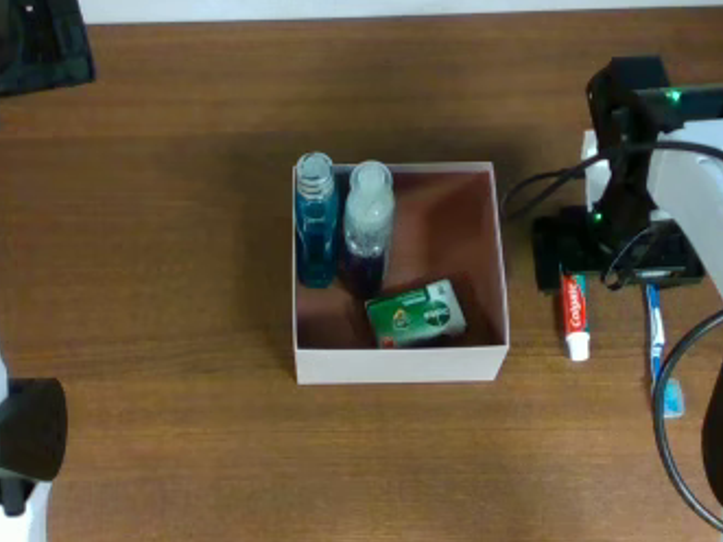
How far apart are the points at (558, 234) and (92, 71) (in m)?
0.419
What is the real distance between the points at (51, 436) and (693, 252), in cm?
56.4
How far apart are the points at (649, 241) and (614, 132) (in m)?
0.132
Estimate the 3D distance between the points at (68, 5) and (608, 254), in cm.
46.3
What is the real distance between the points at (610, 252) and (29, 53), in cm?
47.6
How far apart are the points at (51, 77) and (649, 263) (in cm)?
49.8
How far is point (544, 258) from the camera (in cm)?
86.2
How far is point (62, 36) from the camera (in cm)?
67.5
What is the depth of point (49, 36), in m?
0.654
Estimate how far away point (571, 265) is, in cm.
83.6
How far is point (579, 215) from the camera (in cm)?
85.6
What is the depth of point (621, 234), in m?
0.794
